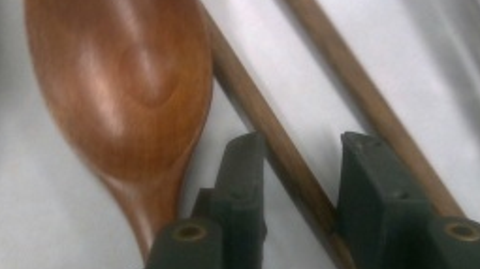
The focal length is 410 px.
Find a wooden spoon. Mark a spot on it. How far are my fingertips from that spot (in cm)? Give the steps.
Where the fingertips would meet: at (299, 163), depth ~ 11.2 cm
Wooden spoon: at (115, 29), depth ~ 8.7 cm
Ahead = object depth - fingertip depth = 8.7 - 11.2 = -2.5 cm
Right of the fingertips ~ -4.1 cm
Down from the fingertips ~ -3.0 cm
Total distance = sqrt(ahead**2 + right**2 + down**2) = sqrt((-2.5)**2 + (-4.1)**2 + (-3.0)**2) = 5.7 cm
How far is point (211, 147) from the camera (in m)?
0.109
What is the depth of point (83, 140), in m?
0.093
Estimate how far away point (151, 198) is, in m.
0.096
